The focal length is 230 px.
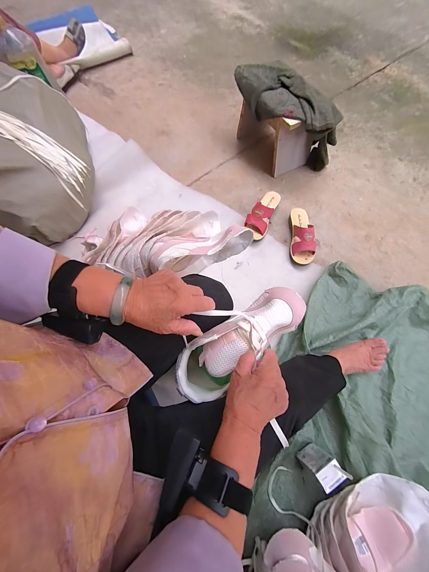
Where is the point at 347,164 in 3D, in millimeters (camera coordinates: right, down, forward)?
(560, -513, 951)

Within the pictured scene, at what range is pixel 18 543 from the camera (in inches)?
5.32

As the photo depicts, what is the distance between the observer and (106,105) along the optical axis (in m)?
1.17

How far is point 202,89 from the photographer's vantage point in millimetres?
1213

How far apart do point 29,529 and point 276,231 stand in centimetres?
86.9

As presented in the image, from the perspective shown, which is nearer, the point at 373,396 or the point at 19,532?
the point at 19,532

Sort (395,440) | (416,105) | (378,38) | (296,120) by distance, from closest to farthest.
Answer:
(395,440), (296,120), (416,105), (378,38)

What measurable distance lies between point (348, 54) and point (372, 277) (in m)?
1.34

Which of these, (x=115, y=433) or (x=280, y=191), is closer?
(x=115, y=433)

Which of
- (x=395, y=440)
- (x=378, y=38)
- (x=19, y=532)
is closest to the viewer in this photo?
(x=19, y=532)

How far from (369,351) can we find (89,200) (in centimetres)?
104.2

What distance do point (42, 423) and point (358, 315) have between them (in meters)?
0.77

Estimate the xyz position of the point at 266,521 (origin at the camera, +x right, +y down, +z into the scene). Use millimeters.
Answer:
(126, 574, 549)

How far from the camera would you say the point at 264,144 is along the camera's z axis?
0.99m

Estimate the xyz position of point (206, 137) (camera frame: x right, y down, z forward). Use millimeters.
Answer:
(-36, -702, 1068)

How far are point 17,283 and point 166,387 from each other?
480 millimetres

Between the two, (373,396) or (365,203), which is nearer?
(373,396)

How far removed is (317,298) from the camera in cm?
71.4

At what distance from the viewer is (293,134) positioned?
79.3 centimetres

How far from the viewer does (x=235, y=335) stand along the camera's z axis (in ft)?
1.17

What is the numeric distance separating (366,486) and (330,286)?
505 millimetres

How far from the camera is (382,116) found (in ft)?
3.46

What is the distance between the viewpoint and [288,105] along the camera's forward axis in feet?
2.46
